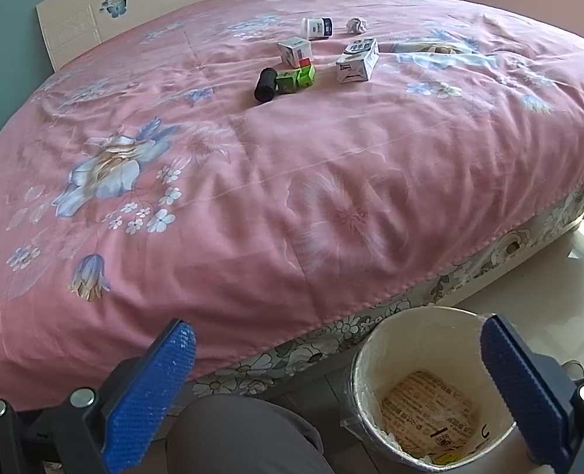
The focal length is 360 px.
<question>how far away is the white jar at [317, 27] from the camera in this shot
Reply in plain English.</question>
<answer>The estimated depth of the white jar at [317, 27] from the camera is 70.5 centimetres.</answer>
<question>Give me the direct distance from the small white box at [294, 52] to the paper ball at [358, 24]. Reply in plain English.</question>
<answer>The direct distance between the small white box at [294, 52] and the paper ball at [358, 24] works out to 22.7 centimetres.</answer>
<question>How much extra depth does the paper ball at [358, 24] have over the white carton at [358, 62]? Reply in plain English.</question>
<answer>Measured from the camera, the paper ball at [358, 24] sits behind the white carton at [358, 62] by 21.7 centimetres.</answer>
